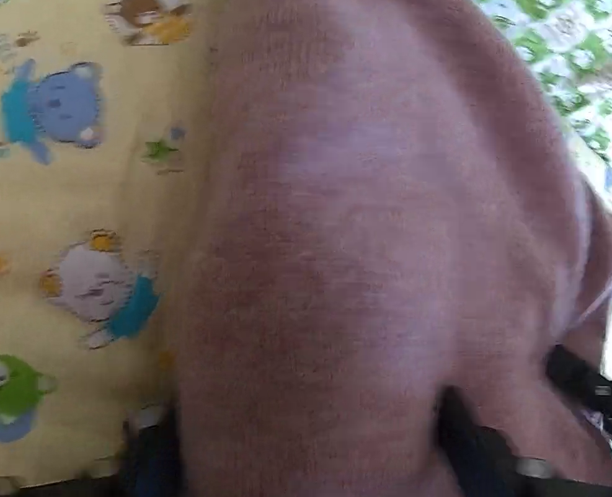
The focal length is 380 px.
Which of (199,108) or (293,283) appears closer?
(293,283)

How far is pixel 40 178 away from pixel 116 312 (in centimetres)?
4.9

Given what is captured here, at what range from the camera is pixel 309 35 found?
0.093m

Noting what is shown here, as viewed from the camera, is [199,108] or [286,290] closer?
[286,290]

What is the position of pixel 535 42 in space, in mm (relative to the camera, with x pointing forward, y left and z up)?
(235, -179, 172)

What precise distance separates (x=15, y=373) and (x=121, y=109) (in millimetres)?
88

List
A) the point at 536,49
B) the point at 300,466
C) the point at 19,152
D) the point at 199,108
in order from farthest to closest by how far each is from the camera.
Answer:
the point at 536,49, the point at 199,108, the point at 19,152, the point at 300,466

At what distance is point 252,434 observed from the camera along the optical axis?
7.3 cm

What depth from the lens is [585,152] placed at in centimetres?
32.0

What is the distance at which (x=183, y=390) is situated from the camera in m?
0.078

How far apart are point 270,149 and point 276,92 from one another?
0.66 inches

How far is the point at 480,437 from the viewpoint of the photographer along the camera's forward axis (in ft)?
0.250

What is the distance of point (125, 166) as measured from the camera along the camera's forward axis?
11.0 cm

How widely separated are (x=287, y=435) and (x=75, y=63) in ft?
0.428

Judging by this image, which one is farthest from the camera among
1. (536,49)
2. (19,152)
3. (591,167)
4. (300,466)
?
(591,167)

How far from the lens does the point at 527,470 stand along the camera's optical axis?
0.205 ft

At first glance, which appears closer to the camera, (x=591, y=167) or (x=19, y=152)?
(x=19, y=152)

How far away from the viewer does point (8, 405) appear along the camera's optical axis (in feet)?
0.259

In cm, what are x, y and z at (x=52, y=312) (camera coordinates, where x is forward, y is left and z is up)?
(9.3, 7.4, -1.6)

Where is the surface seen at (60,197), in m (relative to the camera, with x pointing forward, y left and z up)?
(0.098, 0.074, 0.017)

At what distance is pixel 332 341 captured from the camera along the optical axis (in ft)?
0.248

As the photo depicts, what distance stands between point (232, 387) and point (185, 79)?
0.104 metres

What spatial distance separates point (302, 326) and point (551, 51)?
319 mm
